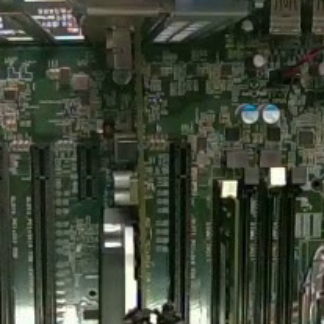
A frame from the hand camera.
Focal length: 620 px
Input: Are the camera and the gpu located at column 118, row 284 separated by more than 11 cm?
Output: Yes
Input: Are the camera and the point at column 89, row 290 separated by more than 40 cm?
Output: No
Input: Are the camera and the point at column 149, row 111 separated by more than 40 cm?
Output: No
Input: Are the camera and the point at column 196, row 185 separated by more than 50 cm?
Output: No
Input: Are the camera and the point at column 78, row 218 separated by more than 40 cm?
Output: No
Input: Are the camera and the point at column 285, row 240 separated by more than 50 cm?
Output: No
